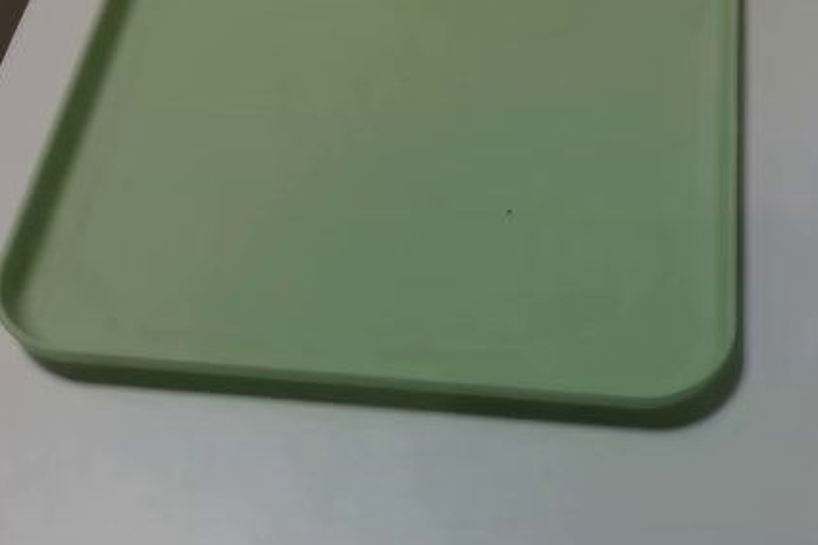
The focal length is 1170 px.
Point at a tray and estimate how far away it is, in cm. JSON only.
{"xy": [422, 178], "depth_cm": 44.6}
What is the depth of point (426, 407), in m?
0.40
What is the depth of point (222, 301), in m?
0.42
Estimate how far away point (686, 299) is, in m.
0.42
